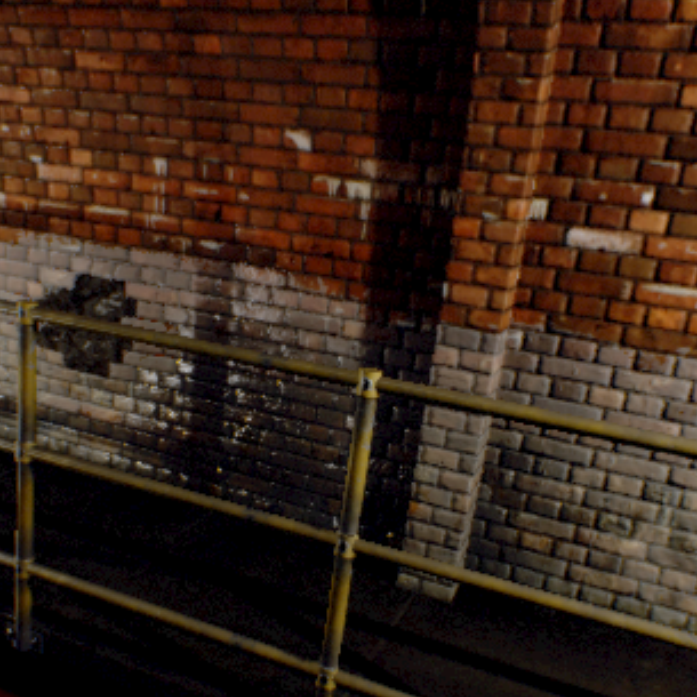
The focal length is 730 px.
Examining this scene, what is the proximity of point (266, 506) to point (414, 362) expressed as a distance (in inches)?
45.7

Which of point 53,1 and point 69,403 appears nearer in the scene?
point 53,1

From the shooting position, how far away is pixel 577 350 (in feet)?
10.6

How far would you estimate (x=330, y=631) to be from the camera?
220 cm

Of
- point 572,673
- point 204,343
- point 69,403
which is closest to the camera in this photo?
point 204,343

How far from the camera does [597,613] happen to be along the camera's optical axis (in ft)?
6.27

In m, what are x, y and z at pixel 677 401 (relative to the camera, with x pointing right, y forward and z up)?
(1.38, 3.10, -0.24)

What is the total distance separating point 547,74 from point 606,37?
0.26m

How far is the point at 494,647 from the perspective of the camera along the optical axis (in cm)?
300

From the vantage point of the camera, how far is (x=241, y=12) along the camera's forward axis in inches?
135

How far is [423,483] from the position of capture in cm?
331

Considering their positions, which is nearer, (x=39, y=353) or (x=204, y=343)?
(x=204, y=343)

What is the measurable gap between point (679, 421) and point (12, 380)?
12.1 feet

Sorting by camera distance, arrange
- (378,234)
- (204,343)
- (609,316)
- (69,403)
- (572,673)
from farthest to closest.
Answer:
1. (69,403)
2. (378,234)
3. (609,316)
4. (572,673)
5. (204,343)

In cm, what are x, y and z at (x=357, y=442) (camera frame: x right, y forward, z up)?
(2, 210, -28)

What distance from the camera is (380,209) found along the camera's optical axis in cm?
344

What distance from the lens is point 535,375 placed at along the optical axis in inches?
130

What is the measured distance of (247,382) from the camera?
3.83 metres

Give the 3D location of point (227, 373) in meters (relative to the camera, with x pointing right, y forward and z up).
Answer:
(-0.65, 3.87, -0.16)

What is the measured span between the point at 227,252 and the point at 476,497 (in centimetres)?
174

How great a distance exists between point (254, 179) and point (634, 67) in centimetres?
171

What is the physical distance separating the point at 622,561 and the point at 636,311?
112cm
